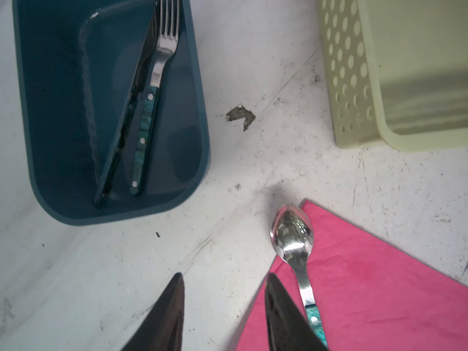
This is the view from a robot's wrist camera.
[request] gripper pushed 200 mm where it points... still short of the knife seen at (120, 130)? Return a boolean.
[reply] False
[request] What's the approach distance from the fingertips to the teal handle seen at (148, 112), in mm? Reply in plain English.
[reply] Moving straight along its axis, the tool tip reaches the level of the teal handle seen at (148, 112) after 165 mm.
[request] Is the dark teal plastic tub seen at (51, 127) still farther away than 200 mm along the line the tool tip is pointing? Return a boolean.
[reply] False
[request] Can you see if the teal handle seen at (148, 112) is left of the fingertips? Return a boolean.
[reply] True
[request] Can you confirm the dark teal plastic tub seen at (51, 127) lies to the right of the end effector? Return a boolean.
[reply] False
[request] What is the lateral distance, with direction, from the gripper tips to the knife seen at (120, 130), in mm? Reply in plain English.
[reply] To be in line with the knife seen at (120, 130), the fingertips should slide 108 mm to the left.
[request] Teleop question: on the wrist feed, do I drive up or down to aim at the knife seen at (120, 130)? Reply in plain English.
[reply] Going by the hand-eye camera, the hand must shift toward the knife seen at (120, 130) up.
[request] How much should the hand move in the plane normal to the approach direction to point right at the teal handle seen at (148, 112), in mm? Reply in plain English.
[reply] The sideways and vertical offset from the gripper's axis to the teal handle seen at (148, 112) is 84 mm to the left and 45 mm up.
